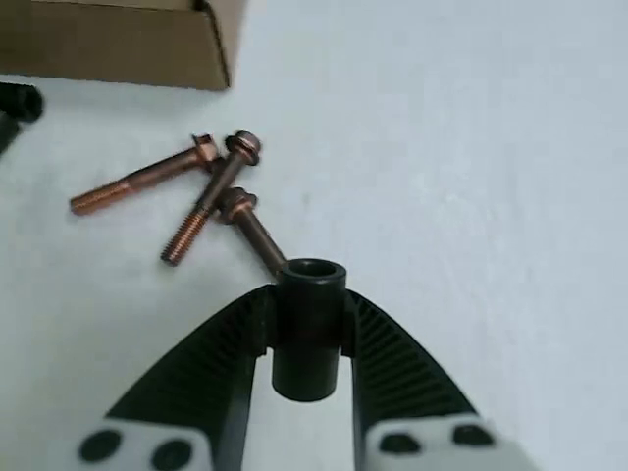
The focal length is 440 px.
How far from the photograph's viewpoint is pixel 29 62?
238 mm

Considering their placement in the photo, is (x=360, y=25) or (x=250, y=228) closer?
(x=250, y=228)

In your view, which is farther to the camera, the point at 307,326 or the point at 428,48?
the point at 428,48

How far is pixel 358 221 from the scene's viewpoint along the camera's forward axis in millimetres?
219

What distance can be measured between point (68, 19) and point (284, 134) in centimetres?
11.5

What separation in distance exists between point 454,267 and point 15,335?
7.77 inches

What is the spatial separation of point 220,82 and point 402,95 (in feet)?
0.337

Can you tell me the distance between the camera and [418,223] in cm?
22.0

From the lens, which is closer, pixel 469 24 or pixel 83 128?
pixel 83 128

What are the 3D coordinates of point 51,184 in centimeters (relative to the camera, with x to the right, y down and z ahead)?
(-13.5, -2.5, 22.1)

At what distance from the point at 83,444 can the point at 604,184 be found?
255mm

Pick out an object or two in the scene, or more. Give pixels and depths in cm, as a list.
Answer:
- black sleeve (307, 334): 12.6 cm

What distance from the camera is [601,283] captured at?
211 mm

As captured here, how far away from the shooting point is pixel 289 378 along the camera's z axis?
0.131 metres

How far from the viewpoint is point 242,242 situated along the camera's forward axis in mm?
211

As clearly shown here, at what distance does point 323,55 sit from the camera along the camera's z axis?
0.868ft

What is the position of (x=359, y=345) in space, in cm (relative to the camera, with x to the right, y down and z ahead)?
(0.9, 2.7, 10.8)

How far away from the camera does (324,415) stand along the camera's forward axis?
0.591 feet
